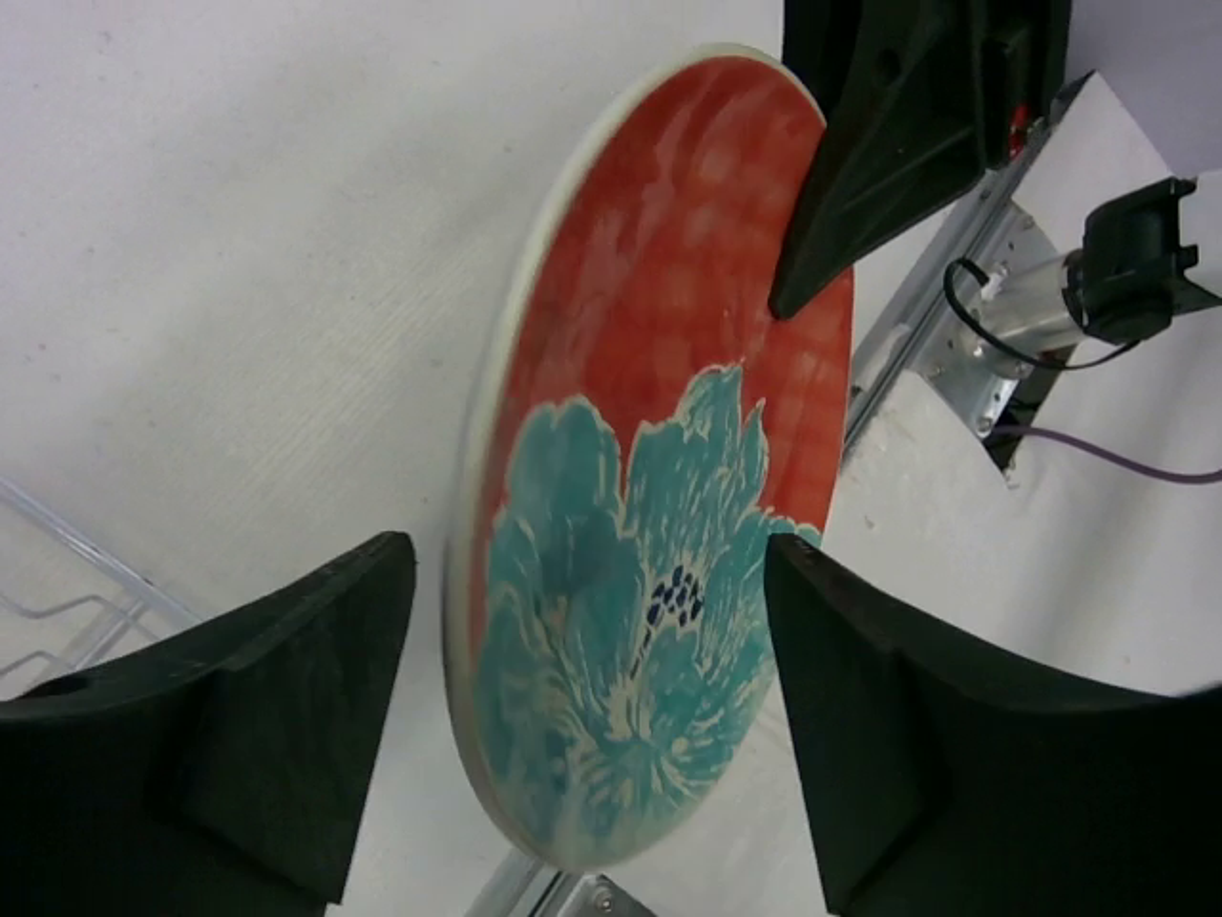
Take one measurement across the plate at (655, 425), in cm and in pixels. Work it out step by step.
Physical span ≈ 19.7 cm
Edge pixels: (527, 850), (773, 62)
Span in pixels = √((773 − 527)² + (850 − 62)²) = 826 px
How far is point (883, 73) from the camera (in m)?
0.198
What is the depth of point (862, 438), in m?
0.531
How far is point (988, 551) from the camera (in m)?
0.569
